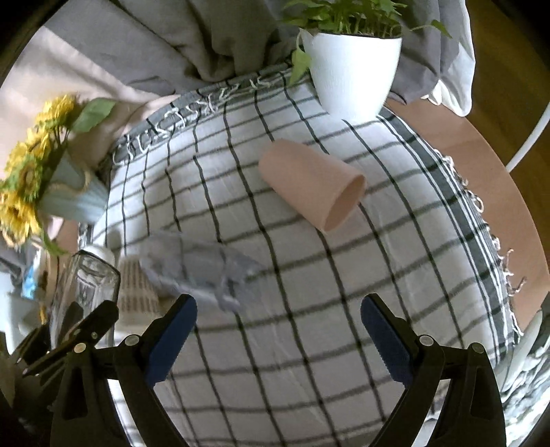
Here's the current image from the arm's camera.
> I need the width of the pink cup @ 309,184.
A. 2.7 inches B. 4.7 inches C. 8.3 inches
A
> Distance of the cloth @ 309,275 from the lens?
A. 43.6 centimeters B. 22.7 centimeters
B
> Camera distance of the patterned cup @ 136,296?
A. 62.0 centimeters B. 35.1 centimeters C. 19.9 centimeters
C
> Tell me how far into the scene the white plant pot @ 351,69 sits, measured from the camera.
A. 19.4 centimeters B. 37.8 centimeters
A
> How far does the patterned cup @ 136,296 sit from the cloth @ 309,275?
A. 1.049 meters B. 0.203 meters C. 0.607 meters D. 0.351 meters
B
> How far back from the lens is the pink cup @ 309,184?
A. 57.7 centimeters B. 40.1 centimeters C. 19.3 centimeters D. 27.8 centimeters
C
